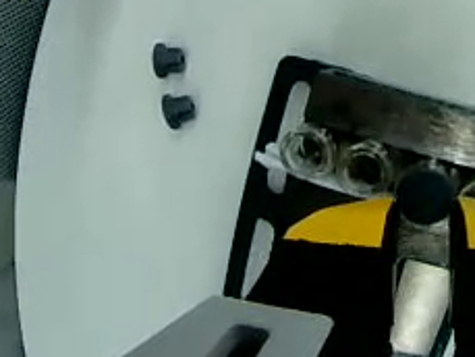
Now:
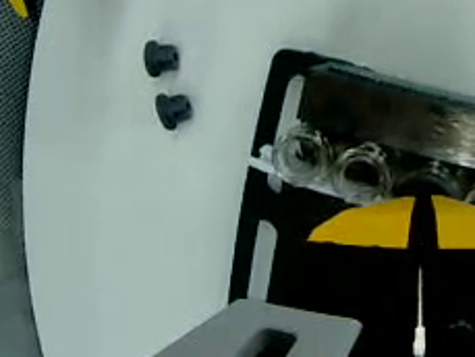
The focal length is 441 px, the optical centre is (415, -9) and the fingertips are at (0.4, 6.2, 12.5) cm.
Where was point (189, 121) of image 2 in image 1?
[193, 120]
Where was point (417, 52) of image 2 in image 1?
[413, 60]
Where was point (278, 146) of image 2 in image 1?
[285, 143]
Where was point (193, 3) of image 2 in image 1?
[198, 7]
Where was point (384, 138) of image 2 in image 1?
[385, 136]
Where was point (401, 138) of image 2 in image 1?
[400, 136]
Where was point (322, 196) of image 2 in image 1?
[325, 190]
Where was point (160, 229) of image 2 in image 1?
[158, 227]
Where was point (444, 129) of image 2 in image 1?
[441, 129]
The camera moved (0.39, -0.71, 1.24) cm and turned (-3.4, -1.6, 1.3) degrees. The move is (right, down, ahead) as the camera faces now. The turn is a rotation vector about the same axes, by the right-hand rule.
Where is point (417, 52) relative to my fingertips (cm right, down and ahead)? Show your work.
Match in image 1: (413, 60)
Lens distortion: small
With the camera's turn undone = (413, 60) rotated by (3.4, 1.6, -1.3) degrees = (427, 33)
Shift in y = 33 - 52 = -19 px
Pixels from centre = 33 - (-9) = 42 px
Depth = (focal length * move down - pixels from centre * move ahead) / shift = (441 * (-0.71) - 42 * 1.24) / (-19) = (-313.11 - 52.08) / (-19) = -365.19 / (-19) = 19.2 cm
Right of the camera = (x - centre x) * depth / focal length = (417 - 415) * 19.2 / 441 = 0.1 cm
Down from the camera = (y - centre y) * depth / focal length = (52 - (-9)) * 19.2 / 441 = 2.7 cm
Offset = (right, down, depth) - fingertips = (0.1, 2.7, 19.2) - (0.4, 6.2, 12.5) = (-0.3, -3.5, 6.7) cm
Between the fingers? no
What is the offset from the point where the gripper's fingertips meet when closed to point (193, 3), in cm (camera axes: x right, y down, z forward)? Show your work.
Match in image 1: (198, 7)
Lens distortion: large, but it mostly cancels out here
With the camera's turn undone = (198, 7) rotated by (3.4, 1.6, -1.3) degrees = (213, -15)
Shift in x = 213 - 193 = 20 px
Pixels from centre = 213 - 415 = -202 px
Depth = (focal length * move right - pixels from centre * move ahead) / shift = (441 * 0.39 - (-202) * 1.24) / 20 = (171.99 - (-250.48)) / 20 = 422.47 / 20 = 21.1 cm
Right of the camera ~ -11.7 cm
Down from the camera ~ 0.6 cm
Offset = (right, down, depth) - fingertips = (-11.7, 0.6, 21.1) - (0.4, 6.2, 12.5) = (-12.1, -5.6, 8.6) cm
Between the fingers? no
